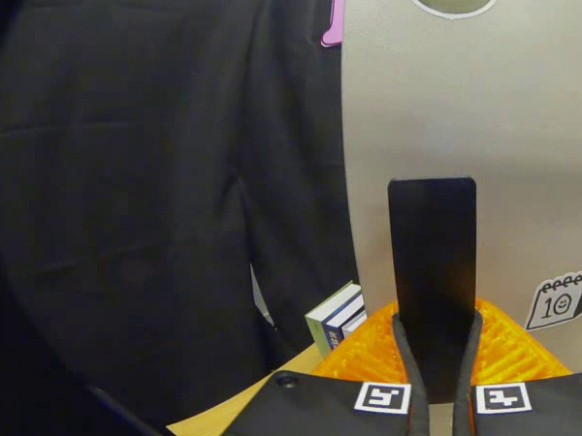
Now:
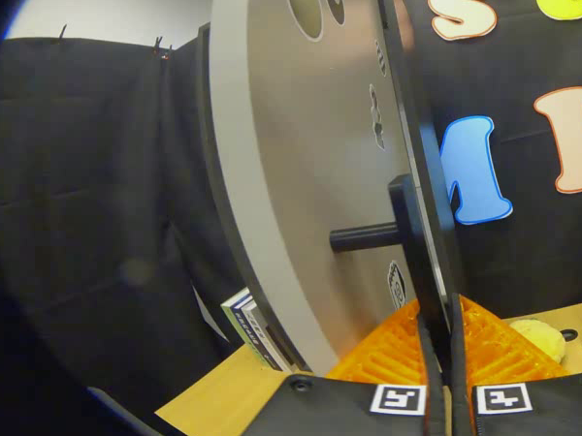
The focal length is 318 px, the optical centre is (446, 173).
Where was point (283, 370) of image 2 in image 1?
hidden
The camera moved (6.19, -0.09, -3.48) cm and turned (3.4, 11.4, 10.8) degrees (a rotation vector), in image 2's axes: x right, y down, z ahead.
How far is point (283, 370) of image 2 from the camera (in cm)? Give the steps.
Same point in image 1: hidden, so can't triangulate
Depth by eye ~ 58.8 cm
